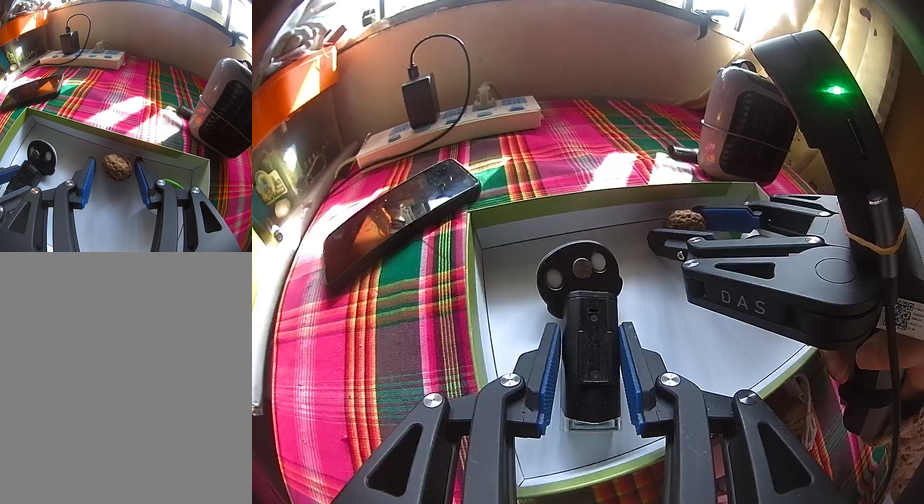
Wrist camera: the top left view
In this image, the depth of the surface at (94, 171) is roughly 11cm.
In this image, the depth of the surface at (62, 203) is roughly 5cm.
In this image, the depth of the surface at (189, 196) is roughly 6cm.
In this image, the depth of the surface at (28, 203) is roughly 4cm.
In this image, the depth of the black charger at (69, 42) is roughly 24cm.
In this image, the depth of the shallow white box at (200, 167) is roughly 12cm.
